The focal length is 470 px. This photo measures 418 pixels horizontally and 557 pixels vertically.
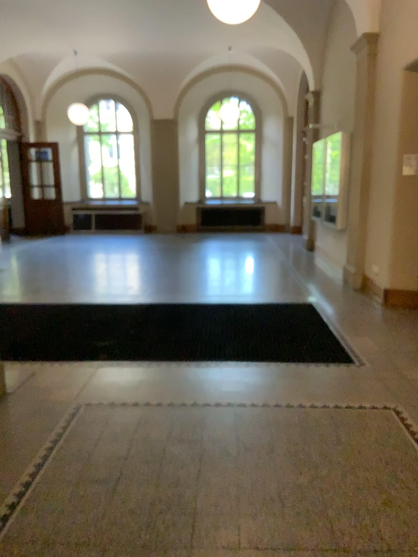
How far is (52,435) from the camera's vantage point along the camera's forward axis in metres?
2.79

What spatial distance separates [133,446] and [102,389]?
0.82 metres

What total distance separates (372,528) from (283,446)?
70cm

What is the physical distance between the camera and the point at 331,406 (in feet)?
10.2

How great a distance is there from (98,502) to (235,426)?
96 cm

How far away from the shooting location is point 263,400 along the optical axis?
3.20 m

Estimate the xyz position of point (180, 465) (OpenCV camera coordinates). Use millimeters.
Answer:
(-144, 1014, 2480)

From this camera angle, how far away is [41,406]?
10.3ft

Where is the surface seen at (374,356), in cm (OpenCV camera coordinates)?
(139, 71, 396)

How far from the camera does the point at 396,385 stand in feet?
11.2

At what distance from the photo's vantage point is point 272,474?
2.40 m

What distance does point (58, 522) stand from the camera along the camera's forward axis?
6.81 feet

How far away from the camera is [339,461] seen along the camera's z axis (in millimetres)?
2502

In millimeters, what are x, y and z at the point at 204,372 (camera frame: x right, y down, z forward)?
(-27, 777, 3684)

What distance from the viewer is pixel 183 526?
205 cm
